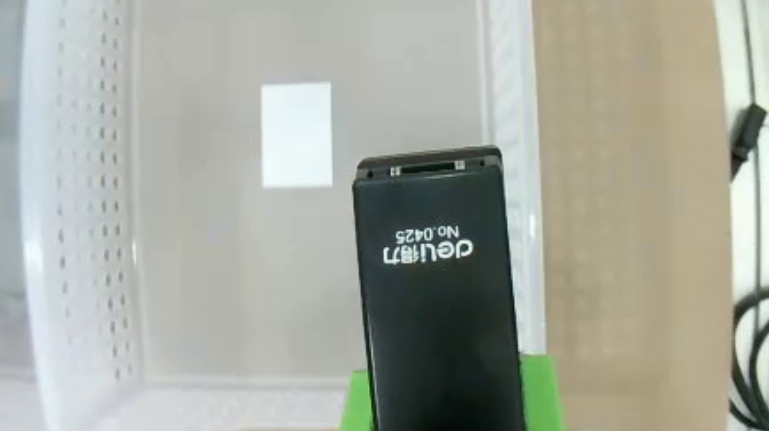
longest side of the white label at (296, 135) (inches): 2.0
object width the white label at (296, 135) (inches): 1.4
